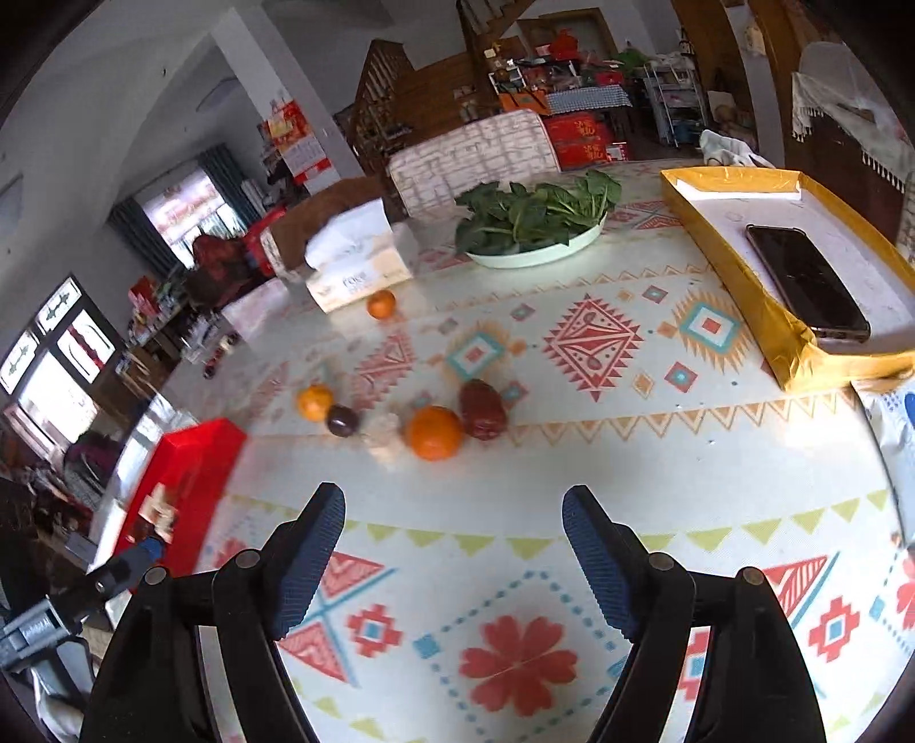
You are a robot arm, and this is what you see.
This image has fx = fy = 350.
Which image half, left or right, should the arm drop a lid in so it shares a side with the part of the red box at pixel (192, 460)? Answer: left
Moving the red box at pixel (192, 460) away from the photo's centre by pulling: which side is the puller on, left or right? Answer: left
